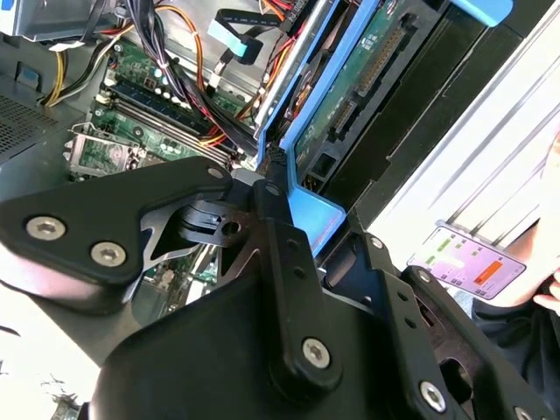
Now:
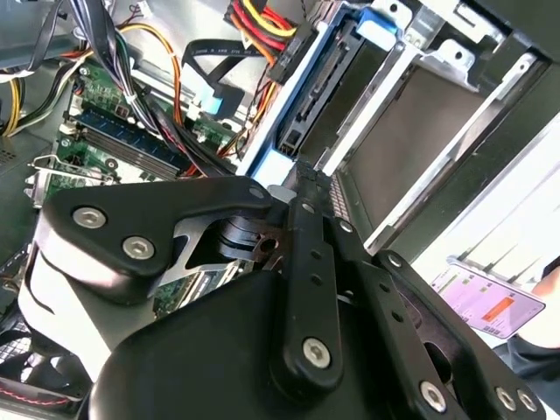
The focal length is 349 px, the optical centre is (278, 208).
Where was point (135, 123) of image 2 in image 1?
[161, 94]
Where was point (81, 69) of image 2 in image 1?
[116, 46]
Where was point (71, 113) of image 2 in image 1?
[107, 84]
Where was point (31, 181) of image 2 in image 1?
[70, 145]
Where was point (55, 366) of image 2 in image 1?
hidden
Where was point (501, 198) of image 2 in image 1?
[484, 164]
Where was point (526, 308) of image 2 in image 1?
[510, 270]
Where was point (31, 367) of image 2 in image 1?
hidden
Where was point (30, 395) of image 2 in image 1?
hidden
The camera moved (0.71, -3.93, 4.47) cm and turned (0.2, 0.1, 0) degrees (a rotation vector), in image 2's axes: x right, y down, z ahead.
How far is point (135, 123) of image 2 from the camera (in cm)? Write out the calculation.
In image 1: (161, 94)
Lens distortion: small
Without the rotation = (161, 94) rotated by (-0.2, -0.1, 0) degrees = (160, 95)
Disparity in y = 95 - 123 = -28 px
Pixels from centre = 95 - 208 = -113 px
Depth = (focal length × move down - pixels from centre × move ahead) / disparity = (349 × (-3.93) - (-113) × 4.47) / (-28) = (-1371.57 - (-505.11)) / (-28) = -866.46 / (-28) = 30.9 cm
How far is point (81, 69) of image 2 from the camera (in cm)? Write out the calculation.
In image 1: (116, 46)
Lens distortion: small
Without the rotation = (116, 46) rotated by (-0.2, -0.1, 0) degrees = (116, 47)
Disparity in x = 116 - 81 = 35 px
Pixels from centre = 116 - 278 = -162 px
Depth = (focal length × move right - pixels from centre × move ahead) / disparity = (349 × 0.71 - (-162) × 4.47) / 35 = (247.79 - (-724.14)) / 35 = 971.93 / 35 = 27.8 cm
